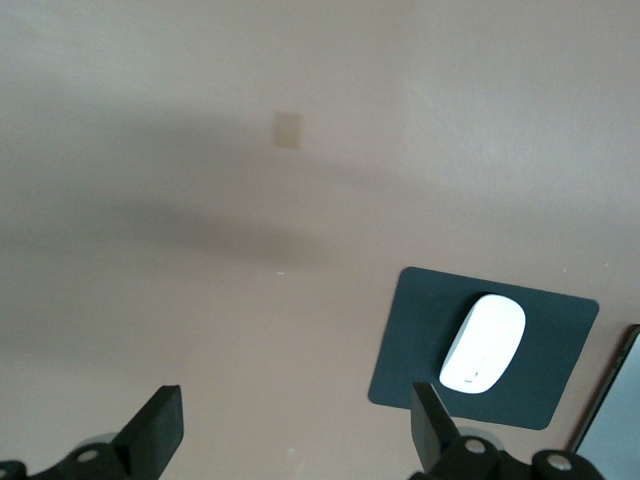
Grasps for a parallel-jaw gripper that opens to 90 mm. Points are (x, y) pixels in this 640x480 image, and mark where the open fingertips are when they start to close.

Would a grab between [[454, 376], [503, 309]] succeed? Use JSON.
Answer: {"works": false, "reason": "too_narrow"}

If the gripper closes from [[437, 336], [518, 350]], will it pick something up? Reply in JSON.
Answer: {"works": true}

